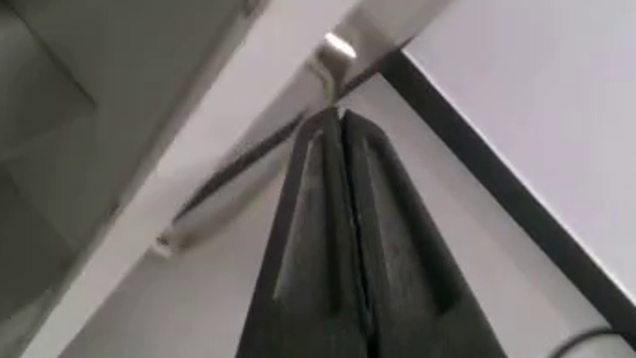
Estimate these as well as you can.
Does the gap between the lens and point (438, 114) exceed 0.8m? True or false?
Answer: True
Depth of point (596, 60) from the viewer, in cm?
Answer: About 128.6cm
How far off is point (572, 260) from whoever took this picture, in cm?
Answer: About 153.7cm
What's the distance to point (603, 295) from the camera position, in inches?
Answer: About 60.6in
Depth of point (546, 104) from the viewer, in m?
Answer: About 1.382m
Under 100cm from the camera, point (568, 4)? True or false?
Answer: False
